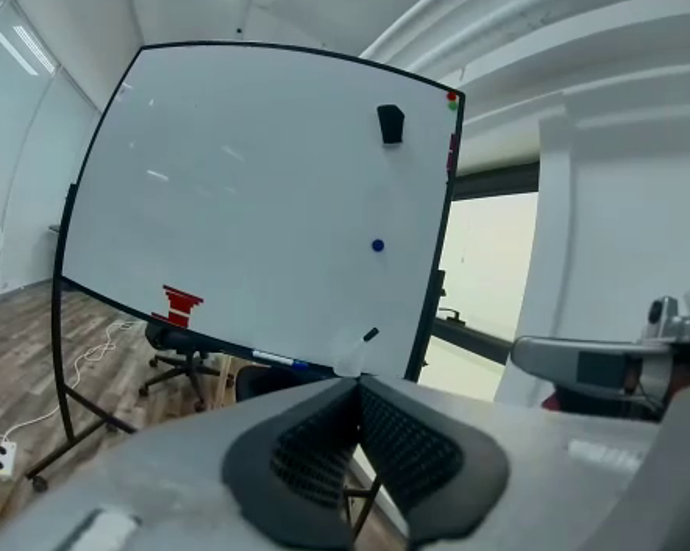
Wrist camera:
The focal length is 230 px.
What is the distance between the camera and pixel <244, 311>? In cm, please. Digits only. 56.8
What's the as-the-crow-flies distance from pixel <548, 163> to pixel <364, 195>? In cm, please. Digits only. 65.1
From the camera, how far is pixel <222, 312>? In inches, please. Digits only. 22.2
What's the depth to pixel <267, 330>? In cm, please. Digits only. 57.5
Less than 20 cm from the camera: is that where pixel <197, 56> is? no
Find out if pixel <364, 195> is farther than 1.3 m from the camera no
